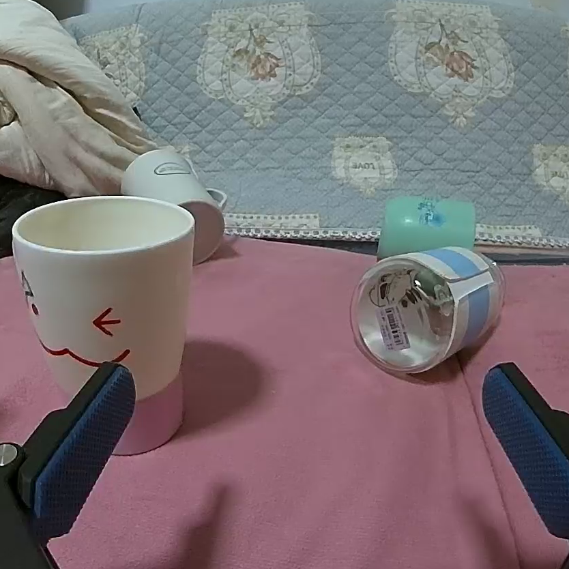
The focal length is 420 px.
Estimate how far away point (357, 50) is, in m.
0.567
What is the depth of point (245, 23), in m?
0.587
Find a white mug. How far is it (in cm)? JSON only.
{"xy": [103, 265], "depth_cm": 12.9}
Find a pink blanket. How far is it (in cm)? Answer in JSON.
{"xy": [330, 512], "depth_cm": 15.4}
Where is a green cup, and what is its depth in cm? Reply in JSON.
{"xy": [417, 222], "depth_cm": 38.2}
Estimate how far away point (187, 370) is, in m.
0.237
